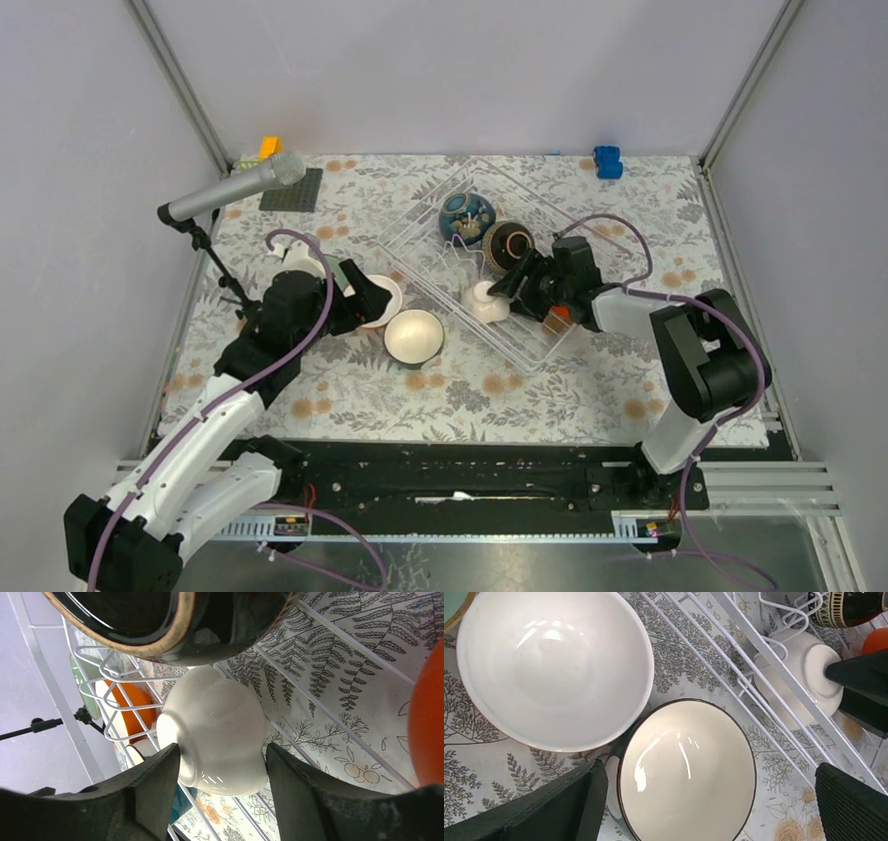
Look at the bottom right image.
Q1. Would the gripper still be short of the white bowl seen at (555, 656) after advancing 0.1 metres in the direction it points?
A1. Yes

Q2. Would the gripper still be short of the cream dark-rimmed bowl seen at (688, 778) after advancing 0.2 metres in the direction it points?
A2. No

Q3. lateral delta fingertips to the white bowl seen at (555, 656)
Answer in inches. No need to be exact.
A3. The TCP must translate sideways to align with the white bowl seen at (555, 656), by 4 inches to the left.

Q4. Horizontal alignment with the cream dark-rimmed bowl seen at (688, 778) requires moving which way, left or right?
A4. Measured against the claw, the cream dark-rimmed bowl seen at (688, 778) lies left.

